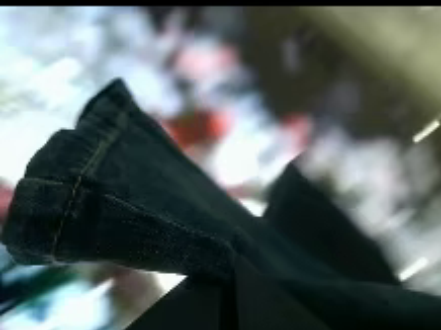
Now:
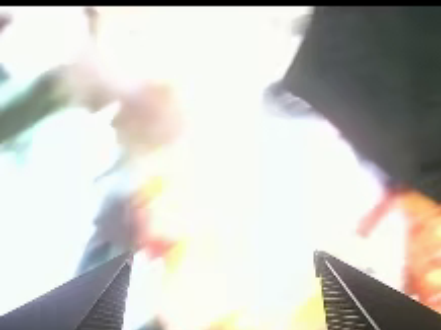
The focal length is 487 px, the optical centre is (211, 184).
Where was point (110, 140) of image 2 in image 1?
[101, 310]
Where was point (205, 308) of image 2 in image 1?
out of view
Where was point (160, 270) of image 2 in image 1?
out of view
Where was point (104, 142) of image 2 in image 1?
[96, 311]
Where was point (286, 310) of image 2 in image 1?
out of view
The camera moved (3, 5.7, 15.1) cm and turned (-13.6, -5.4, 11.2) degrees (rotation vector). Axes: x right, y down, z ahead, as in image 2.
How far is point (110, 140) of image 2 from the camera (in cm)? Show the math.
In image 1: (101, 310)
Lens distortion: small
Without the rotation = (101, 310) rotated by (13.6, 5.4, -11.2) degrees = (165, 205)
Disparity in y = 205 − 140 = 65 px
Pixels from centre = 205 − 184 = 21 px
Depth = (focal length × move down − pixels from centre × move ahead) ÷ disparity = (487 × 5.7 − 21 × 15.1) ÷ 65 = (2775.9 − 317.1) ÷ 65 = 2458.8 ÷ 65 = 37.8 cm
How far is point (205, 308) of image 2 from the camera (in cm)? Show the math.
In image 1: out of view, so can't triangulate
Estimated depth ≈ 38.3 cm
